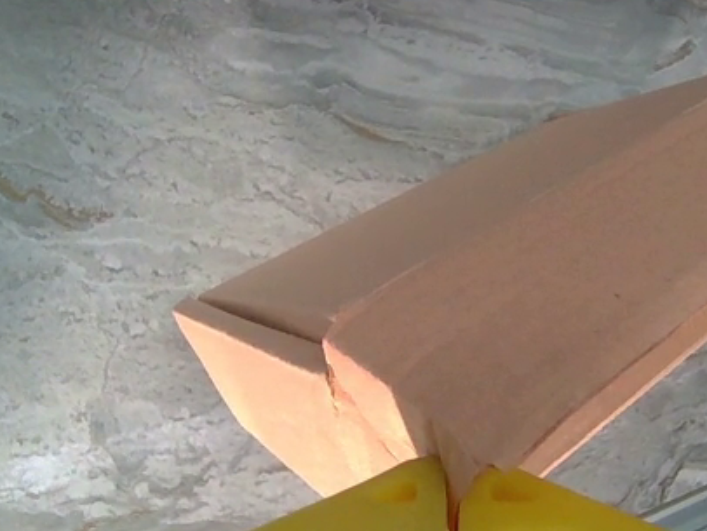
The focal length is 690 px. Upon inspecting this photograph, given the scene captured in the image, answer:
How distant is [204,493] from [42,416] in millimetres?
55

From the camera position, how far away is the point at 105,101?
20.3cm

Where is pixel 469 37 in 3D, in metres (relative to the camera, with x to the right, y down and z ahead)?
(0.041, -0.080, 0.234)

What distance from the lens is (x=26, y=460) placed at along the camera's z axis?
0.212 metres

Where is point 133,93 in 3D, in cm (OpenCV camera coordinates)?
(-6.3, -5.0, 20.5)

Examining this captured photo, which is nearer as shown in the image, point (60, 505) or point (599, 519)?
point (599, 519)

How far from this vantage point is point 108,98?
0.203 meters

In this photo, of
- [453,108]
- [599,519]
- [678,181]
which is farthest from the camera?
[453,108]

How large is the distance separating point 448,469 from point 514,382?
0.045 feet

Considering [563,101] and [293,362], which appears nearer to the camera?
[293,362]

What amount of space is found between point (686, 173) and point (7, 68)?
0.176 m

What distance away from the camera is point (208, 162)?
0.704 feet

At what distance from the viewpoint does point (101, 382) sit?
0.215 metres

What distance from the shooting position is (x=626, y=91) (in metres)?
0.258

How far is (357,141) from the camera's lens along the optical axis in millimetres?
228

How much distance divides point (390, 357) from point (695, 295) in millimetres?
43

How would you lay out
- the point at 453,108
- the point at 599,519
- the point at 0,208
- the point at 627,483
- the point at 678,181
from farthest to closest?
the point at 627,483, the point at 453,108, the point at 0,208, the point at 678,181, the point at 599,519

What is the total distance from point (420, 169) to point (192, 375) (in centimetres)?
10.0

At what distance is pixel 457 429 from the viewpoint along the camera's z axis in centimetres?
8.4

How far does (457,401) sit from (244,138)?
150mm

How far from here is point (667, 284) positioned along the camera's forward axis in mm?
92

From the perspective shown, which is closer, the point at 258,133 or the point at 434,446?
the point at 434,446

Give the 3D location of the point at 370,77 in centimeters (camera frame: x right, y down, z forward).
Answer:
(0.6, -6.2, 22.6)
